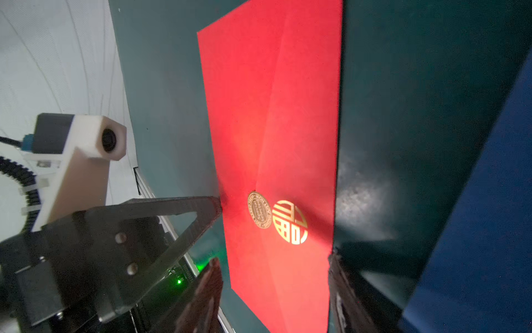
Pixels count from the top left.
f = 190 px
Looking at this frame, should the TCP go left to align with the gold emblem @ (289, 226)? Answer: no
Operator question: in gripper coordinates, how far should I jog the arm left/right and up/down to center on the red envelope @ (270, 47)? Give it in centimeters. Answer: left: 0.1 cm; up: 9.4 cm
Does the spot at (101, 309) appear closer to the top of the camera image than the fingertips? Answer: no
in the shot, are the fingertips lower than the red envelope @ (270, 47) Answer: yes
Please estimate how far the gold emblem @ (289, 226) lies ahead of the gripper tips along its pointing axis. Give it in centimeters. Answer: about 2.0 cm
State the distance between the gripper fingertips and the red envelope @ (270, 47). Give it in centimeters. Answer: about 10.3 cm
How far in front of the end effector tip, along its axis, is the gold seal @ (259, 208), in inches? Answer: about 1.5 in
